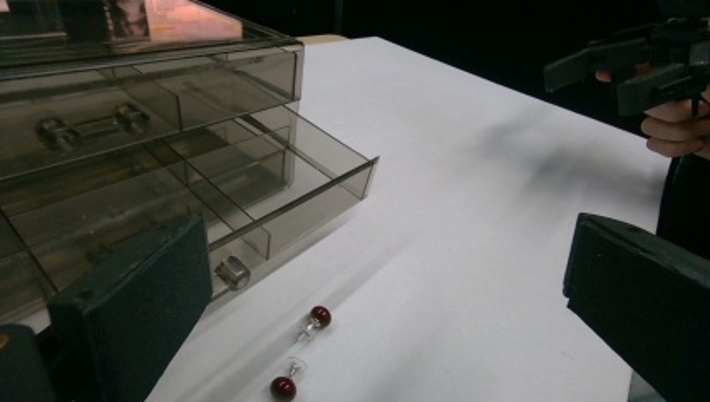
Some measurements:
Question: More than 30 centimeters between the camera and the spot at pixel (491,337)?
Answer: No

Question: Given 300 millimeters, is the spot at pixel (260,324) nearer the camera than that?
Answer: Yes

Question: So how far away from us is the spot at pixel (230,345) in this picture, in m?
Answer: 0.17 meters or so.

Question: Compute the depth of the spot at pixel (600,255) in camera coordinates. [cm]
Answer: About 7 centimeters.

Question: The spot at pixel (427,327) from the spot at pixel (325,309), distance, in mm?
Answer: About 58 millimeters apart.

